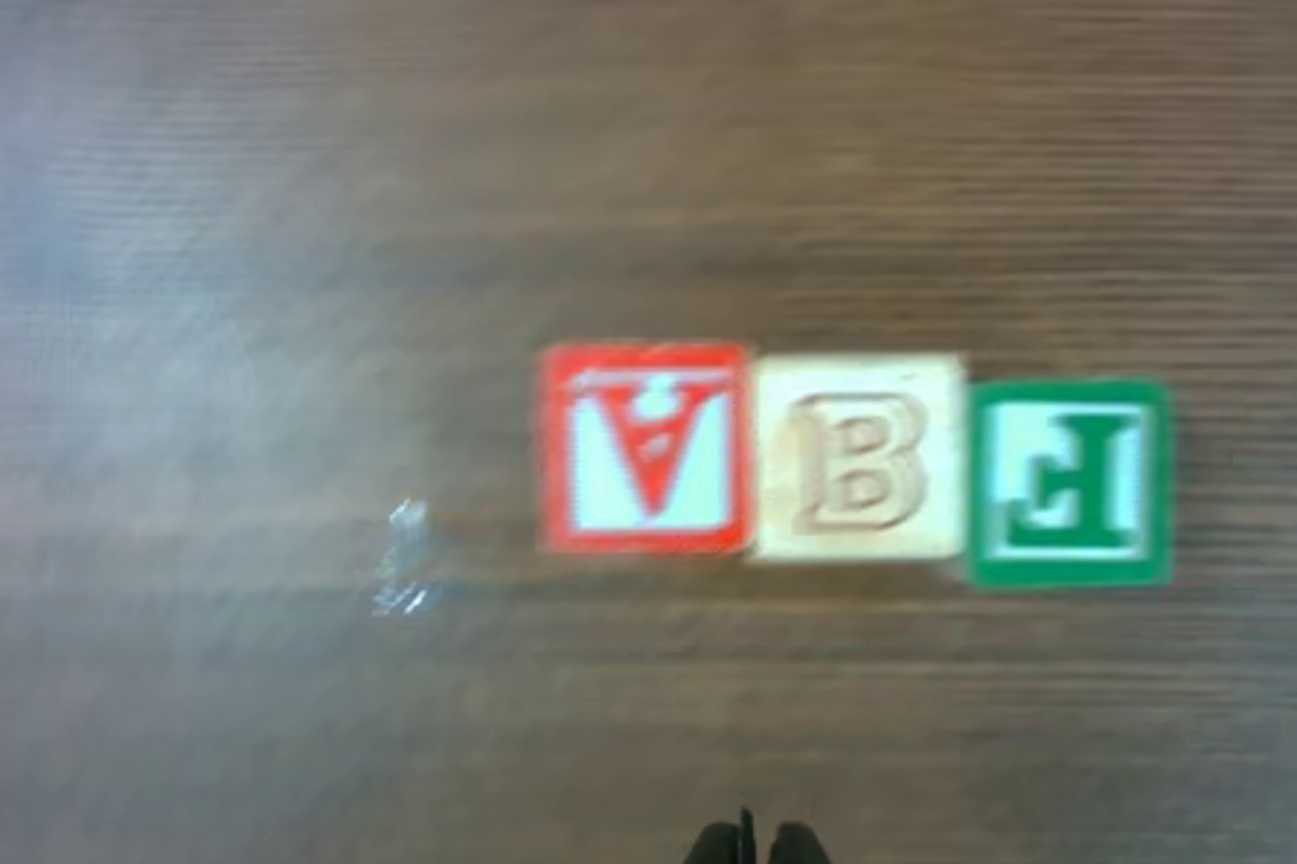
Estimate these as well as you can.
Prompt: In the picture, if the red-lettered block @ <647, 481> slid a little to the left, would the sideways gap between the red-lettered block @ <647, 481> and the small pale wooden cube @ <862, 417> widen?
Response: yes

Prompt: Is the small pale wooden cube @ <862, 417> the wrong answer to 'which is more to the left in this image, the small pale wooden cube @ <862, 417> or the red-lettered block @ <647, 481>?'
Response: yes

